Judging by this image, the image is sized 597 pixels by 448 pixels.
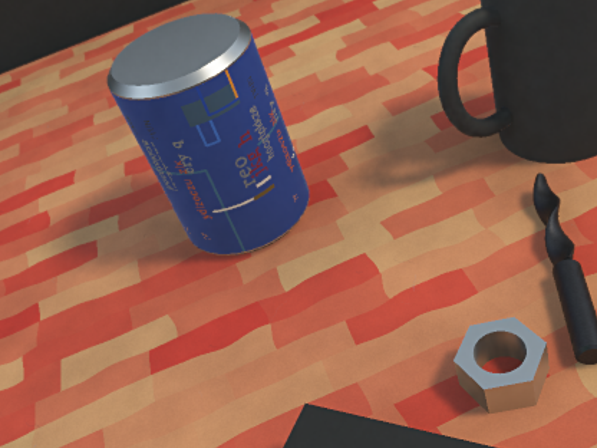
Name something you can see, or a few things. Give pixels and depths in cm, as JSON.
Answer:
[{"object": "can", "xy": [211, 131], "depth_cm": 34.8}, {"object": "mug", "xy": [548, 39], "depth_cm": 33.5}, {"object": "nut", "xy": [500, 345], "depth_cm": 29.9}]

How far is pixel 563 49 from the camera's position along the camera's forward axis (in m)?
0.337

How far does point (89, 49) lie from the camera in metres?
0.680

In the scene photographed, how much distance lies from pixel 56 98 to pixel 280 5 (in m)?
0.204

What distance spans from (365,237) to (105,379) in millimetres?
147

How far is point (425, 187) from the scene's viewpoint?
399 mm

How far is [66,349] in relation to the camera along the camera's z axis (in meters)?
0.388

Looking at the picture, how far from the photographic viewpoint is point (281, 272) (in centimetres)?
38.3

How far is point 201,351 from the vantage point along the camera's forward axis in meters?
0.358

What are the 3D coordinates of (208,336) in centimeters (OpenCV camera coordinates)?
(-4.4, 5.5, 36.4)

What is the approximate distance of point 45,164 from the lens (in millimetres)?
542

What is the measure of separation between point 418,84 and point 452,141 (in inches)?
2.85

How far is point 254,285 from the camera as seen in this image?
382mm

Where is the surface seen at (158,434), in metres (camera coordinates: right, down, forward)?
(-0.062, 0.093, 0.329)
